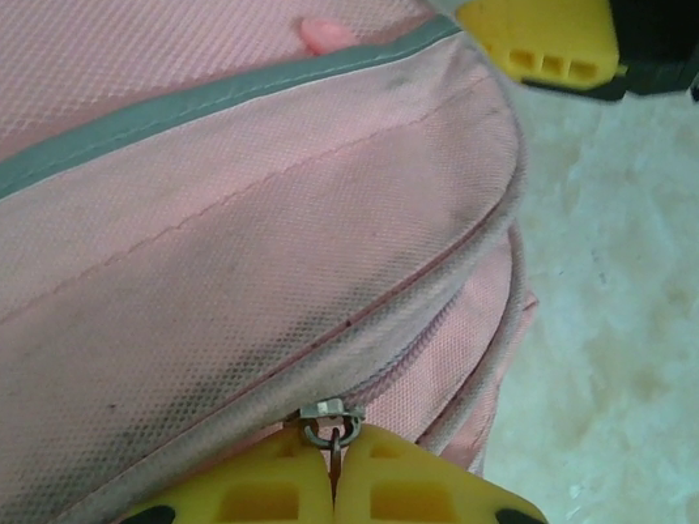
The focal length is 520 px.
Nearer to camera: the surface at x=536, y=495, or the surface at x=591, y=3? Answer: surface at x=591, y=3
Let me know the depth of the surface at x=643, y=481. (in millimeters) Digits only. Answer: 283
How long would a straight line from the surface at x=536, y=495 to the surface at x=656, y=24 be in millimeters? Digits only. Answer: 209
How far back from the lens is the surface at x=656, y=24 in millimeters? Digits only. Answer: 189
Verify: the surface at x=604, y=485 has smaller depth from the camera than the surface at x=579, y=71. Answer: no
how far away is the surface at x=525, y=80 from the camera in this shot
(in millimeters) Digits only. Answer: 215
